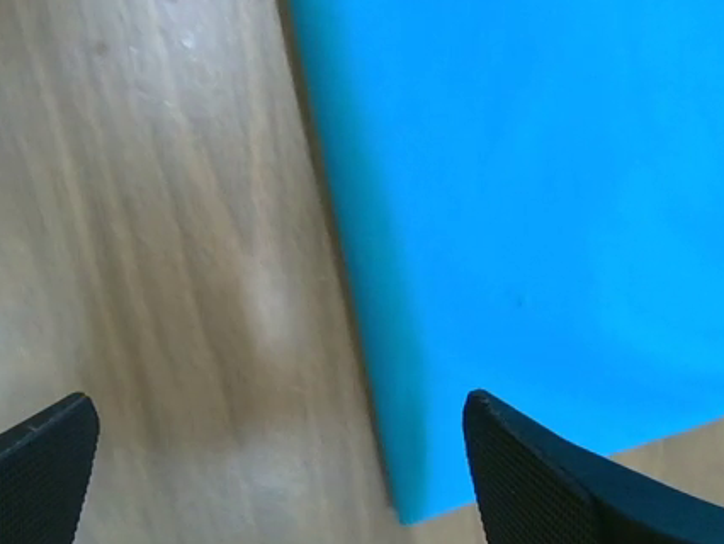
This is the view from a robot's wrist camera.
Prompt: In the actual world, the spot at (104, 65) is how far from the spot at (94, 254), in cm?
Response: 4.8

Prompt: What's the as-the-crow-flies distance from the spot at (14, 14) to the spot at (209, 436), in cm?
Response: 12.0

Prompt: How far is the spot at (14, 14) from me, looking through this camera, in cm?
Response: 16.2

